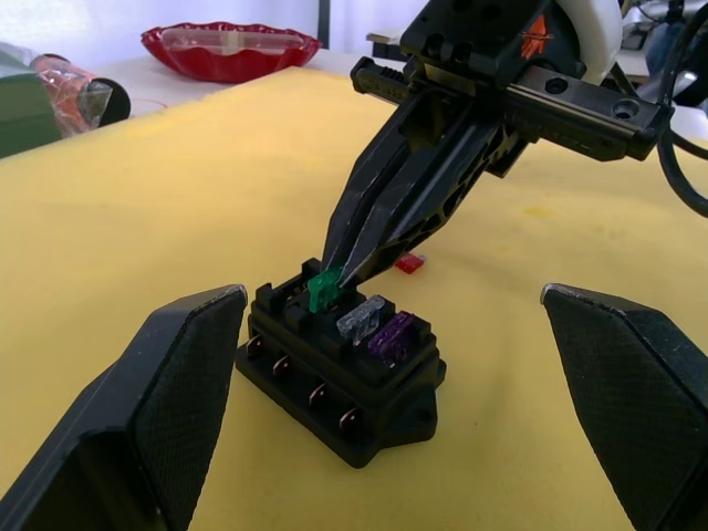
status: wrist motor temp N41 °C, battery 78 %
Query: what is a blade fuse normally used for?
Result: protecting a circuit from overcurrent
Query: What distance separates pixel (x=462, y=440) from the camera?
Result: Around 14.6 centimeters.
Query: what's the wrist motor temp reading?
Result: N41 °C
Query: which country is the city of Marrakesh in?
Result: Morocco
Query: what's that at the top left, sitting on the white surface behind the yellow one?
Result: a red dish
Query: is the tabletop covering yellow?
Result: yes, it's yellow
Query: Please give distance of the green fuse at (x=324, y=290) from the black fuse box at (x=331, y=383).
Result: Around 3.1 centimeters.
